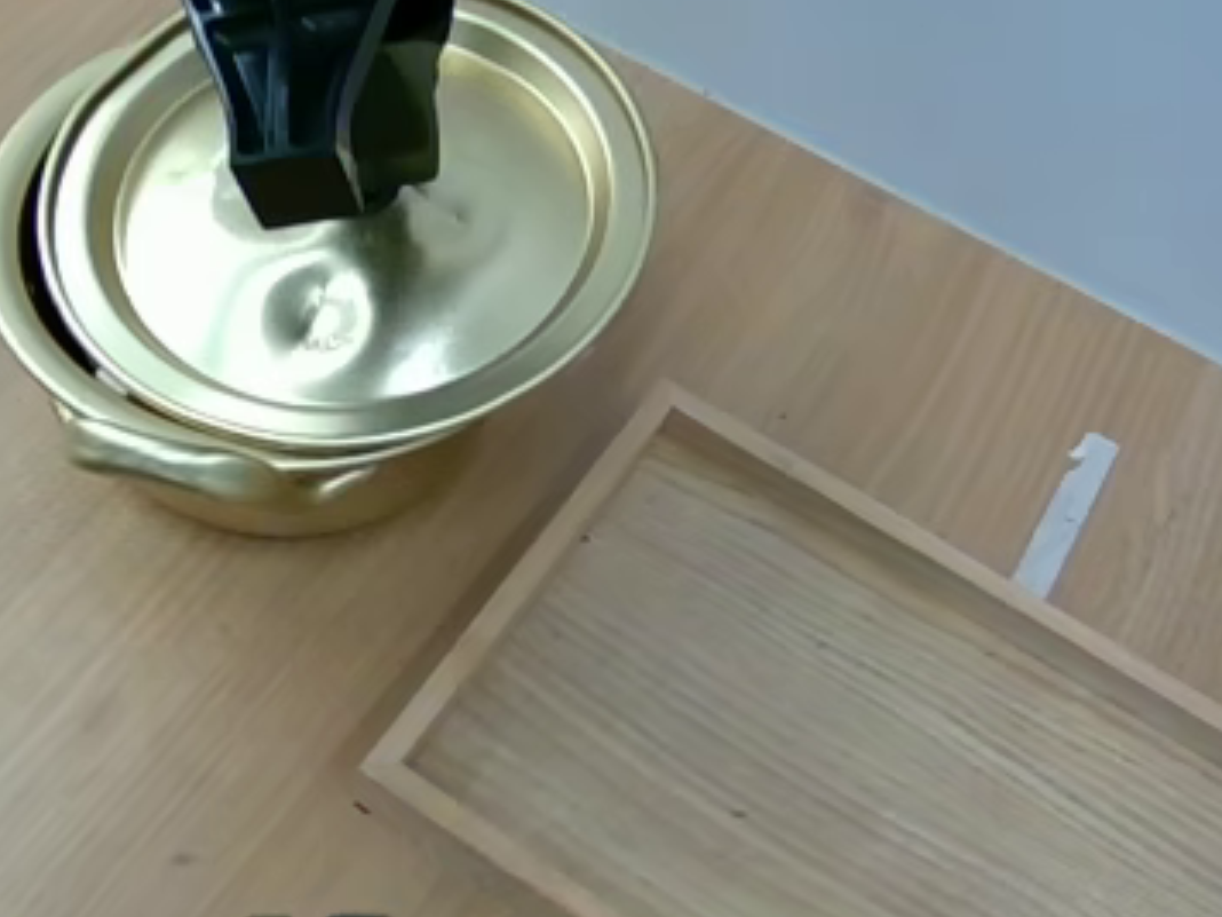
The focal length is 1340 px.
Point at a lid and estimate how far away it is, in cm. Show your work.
Pixel: (393, 324)
Opposite edges: (46, 264), (652, 183)
Size in pixels = √((652 - 46)² + (264 - 183)²) = 611 px
True size ≈ 16.6 cm
Distance from the camera = focal length × true size / size in pixels = 1340 × 16.6 / 611 = 36.4 cm
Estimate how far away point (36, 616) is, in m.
0.38
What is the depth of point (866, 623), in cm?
39.6
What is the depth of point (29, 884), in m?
0.35
